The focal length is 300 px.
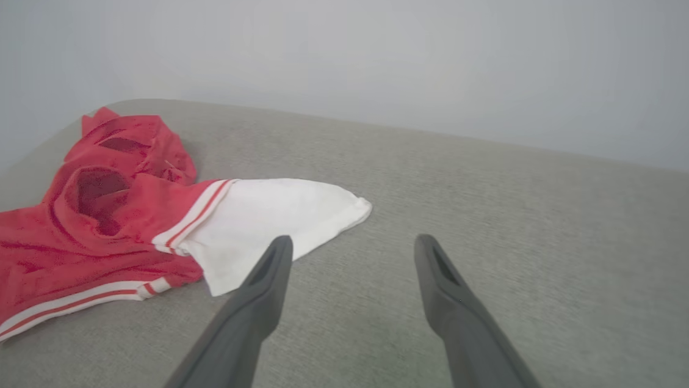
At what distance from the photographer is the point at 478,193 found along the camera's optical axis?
26.3 centimetres

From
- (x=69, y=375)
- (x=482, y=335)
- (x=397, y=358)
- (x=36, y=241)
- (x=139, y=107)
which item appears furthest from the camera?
(x=139, y=107)

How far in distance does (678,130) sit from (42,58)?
52.52 inches

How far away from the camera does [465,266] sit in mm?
214

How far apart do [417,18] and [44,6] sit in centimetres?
87.5

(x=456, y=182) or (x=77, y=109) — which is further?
(x=77, y=109)

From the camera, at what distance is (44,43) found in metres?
0.762

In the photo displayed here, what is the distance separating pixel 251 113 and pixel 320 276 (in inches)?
11.57

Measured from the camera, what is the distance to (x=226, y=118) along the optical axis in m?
0.426

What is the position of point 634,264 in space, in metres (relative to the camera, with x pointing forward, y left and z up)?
(0.204, -0.203, -0.049)

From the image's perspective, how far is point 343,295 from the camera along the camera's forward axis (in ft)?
0.691

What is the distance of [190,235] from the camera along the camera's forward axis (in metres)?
0.220

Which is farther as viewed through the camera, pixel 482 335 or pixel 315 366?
pixel 315 366

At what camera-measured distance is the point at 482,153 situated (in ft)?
1.017

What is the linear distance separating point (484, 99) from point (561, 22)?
0.125 metres

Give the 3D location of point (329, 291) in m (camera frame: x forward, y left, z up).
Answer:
(0.214, 0.011, -0.069)

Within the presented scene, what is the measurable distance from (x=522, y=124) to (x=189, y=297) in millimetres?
473

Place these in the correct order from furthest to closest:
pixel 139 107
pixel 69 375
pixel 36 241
pixel 139 107 > pixel 36 241 > pixel 69 375

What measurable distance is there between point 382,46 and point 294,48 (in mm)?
149

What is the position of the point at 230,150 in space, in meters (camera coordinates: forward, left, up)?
(0.355, 0.134, 0.051)

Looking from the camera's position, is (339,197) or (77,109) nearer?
(339,197)

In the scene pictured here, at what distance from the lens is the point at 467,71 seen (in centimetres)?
42.0

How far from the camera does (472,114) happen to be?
460 millimetres
